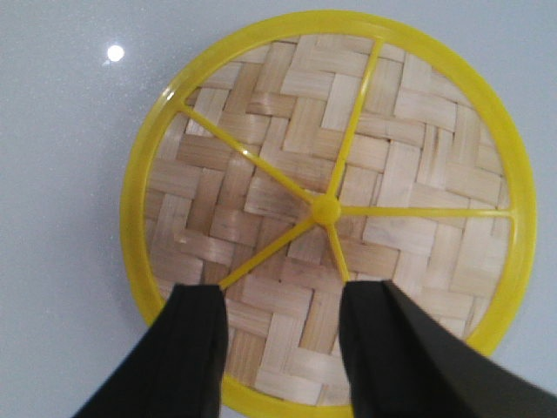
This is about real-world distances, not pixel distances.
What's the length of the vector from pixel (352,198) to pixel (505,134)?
~91 mm
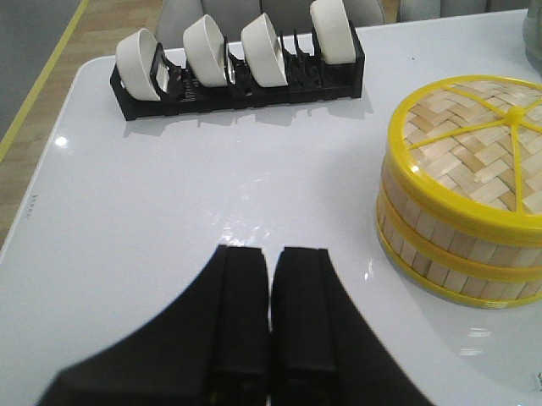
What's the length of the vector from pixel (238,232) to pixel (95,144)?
~308 mm
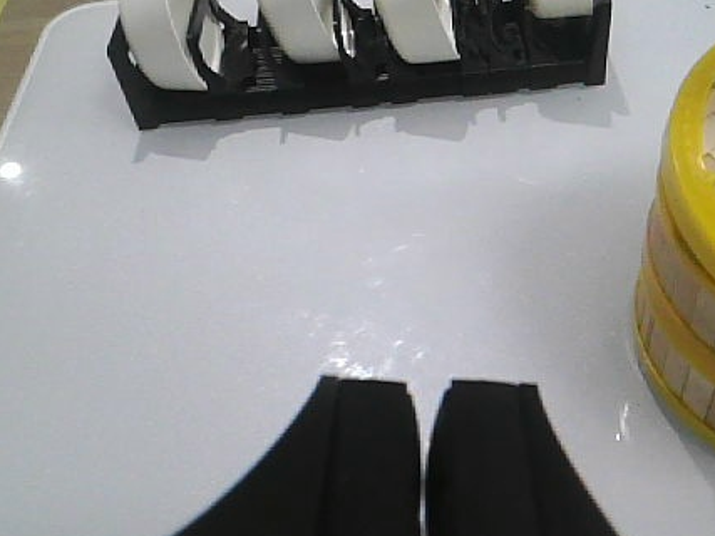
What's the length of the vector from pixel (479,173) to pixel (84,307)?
~305 mm
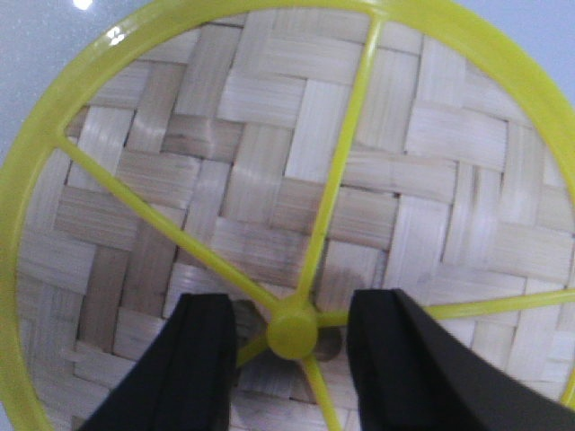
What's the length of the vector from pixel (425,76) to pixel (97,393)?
~147 mm
